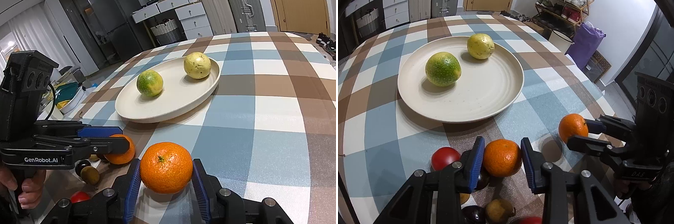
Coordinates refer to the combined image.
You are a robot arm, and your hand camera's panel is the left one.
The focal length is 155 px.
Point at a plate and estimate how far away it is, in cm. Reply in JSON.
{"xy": [171, 112], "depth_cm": 19.1}
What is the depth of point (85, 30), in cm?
224.9
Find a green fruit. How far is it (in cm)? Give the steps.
Position in the image: (149, 82)
Edge pixels: (141, 93), (159, 74)
Apparent size = sqrt((159 - 141)**2 + (93 - 74)**2) = 26 px
True size ~ 4.6 cm
Distance from the camera = focal length * true size / apparent size = 155 * 4.6 / 26 = 27.4 cm
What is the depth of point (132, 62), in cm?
57.4
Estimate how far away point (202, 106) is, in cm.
21.9
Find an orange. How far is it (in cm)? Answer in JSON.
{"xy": [166, 168], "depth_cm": 10.3}
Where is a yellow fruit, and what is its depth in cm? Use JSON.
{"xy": [197, 65], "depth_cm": 23.7}
